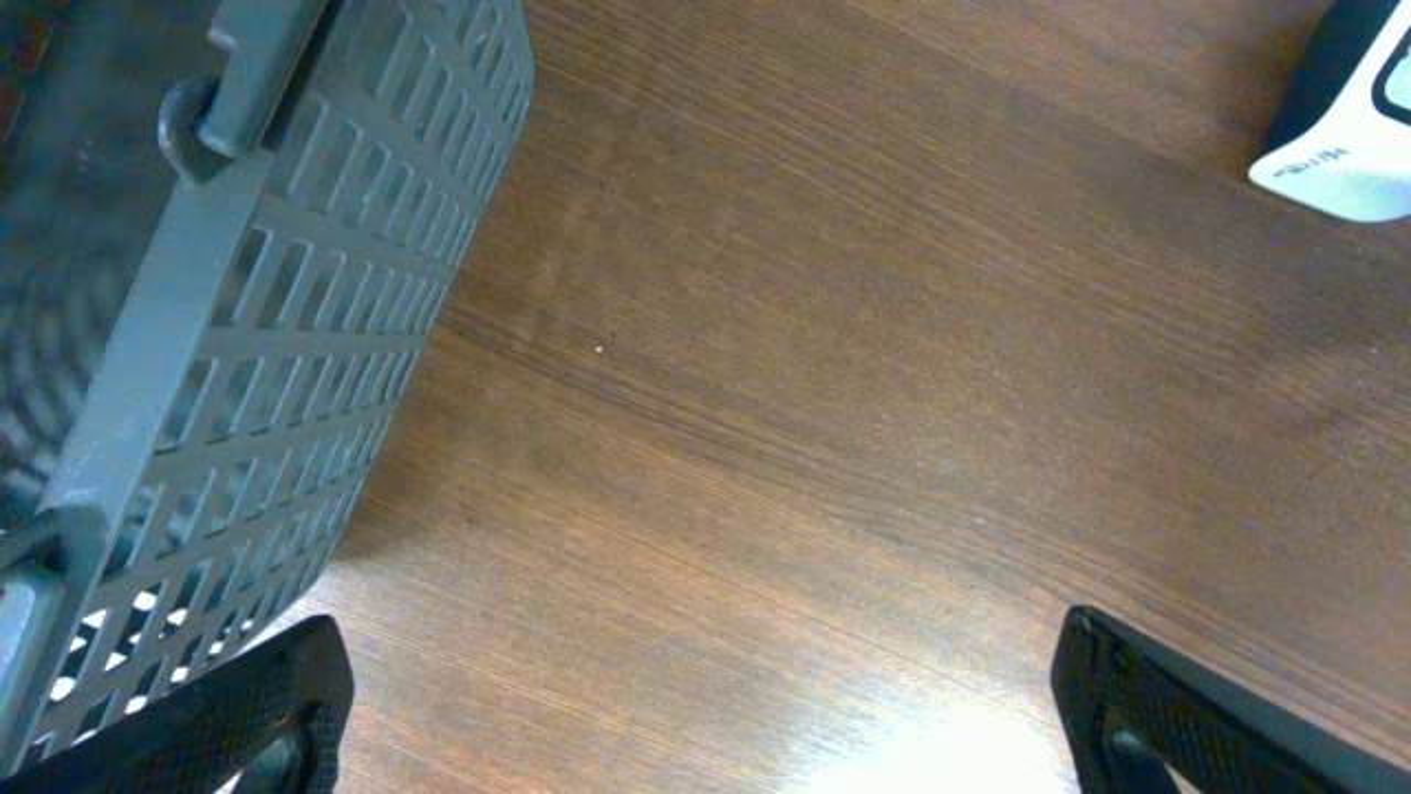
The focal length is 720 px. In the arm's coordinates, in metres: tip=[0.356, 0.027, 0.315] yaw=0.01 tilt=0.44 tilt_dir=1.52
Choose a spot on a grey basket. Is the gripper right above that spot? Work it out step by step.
Grey basket: at (192, 484)
Going straight down, the gripper lands at: (688, 449)
Error right in the picture ~ -0.148 m
Error up in the picture ~ 0.005 m, after correcting for the viewing angle (in raw pixels, the point is below the landing spot)
Picture right, in the arm's axes = (cos(yaw), sin(yaw)) = (cos(0.01), sin(0.01)) = (1.000, 0.010)
Picture up, in the arm's axes = (-sin(yaw), cos(yaw)) = (-0.010, 1.000)
Move = error right * picture right + error up * picture up = -0.148 * (1.000, 0.010) + 0.005 * (-0.010, 1.000) = (-0.148, 0.004) m
New position = tip + move = (0.356, 0.027) + (-0.148, 0.004) = (0.208, 0.031) m
Distance to move = sqrt((-0.148)**2 + 0.004**2) = 0.148 m
Lined up (within 0.02 m)? 0.148 >= 0.02, so no
